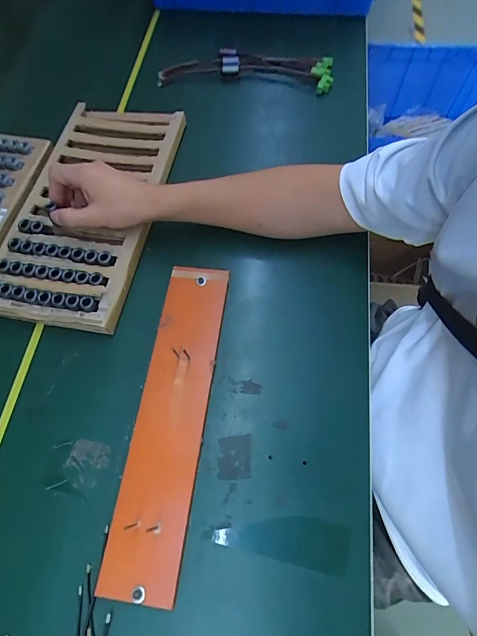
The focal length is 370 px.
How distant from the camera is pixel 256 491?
14.59 inches

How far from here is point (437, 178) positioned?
0.34 m

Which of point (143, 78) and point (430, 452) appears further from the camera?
point (143, 78)

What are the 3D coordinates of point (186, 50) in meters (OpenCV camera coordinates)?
(-0.083, -0.425, 0.594)

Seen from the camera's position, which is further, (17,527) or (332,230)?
(332,230)

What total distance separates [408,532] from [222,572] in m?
0.18

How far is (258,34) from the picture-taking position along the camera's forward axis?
0.57 meters

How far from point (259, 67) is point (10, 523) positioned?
695mm

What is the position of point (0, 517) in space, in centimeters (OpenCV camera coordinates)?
(-23.7, 19.8, 37.2)

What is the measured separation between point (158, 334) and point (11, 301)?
0.606 ft

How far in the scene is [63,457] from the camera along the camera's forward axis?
39.4cm

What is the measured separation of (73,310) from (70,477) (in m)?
0.18

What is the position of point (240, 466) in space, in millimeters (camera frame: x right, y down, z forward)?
(2, 151, 380)

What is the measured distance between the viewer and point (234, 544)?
353 mm

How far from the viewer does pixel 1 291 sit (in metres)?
0.45

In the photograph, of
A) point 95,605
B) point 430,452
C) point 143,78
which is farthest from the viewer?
point 143,78

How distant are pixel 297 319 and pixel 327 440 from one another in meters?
0.14

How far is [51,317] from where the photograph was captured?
443 mm

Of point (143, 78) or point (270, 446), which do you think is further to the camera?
point (143, 78)

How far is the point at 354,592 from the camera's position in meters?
0.33

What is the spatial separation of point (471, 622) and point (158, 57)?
746mm

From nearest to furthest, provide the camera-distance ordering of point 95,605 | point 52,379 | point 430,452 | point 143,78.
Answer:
point 95,605 < point 430,452 < point 52,379 < point 143,78

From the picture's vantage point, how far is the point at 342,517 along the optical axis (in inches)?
13.97
